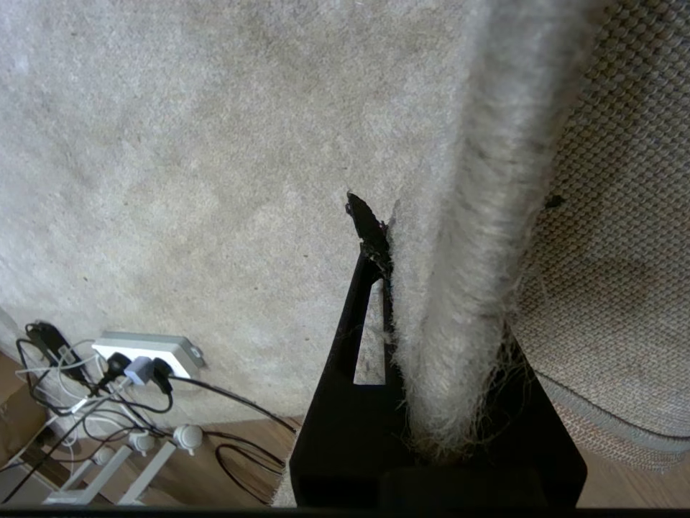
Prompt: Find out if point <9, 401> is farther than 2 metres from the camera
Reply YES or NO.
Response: NO

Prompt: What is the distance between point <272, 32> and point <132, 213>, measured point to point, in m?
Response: 0.326

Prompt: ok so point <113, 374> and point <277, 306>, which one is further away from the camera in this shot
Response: point <113, 374>

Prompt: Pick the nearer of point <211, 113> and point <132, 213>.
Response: point <211, 113>

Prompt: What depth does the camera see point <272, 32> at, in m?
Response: 0.353

